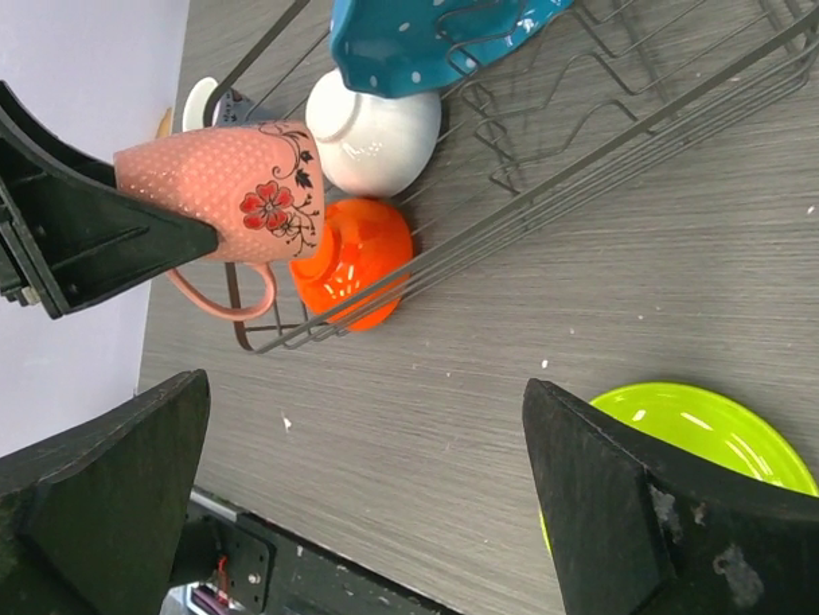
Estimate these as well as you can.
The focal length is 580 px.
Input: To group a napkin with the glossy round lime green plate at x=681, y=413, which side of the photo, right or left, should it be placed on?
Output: Right.
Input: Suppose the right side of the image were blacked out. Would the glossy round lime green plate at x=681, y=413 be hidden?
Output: Yes.
